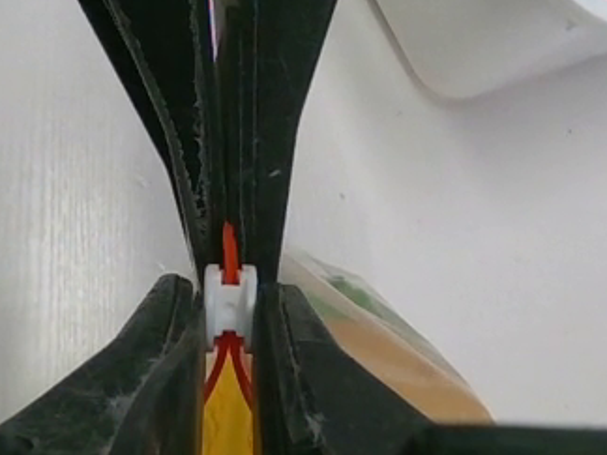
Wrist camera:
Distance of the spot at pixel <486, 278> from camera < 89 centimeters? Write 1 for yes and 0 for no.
1

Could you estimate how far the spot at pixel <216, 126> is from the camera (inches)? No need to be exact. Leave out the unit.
5

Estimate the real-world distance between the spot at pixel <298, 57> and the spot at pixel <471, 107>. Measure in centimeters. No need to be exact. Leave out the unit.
39

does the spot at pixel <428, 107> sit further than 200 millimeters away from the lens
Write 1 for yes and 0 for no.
1

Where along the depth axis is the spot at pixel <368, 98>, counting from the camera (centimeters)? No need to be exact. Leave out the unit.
48

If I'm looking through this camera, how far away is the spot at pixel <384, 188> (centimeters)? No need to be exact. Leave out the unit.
46

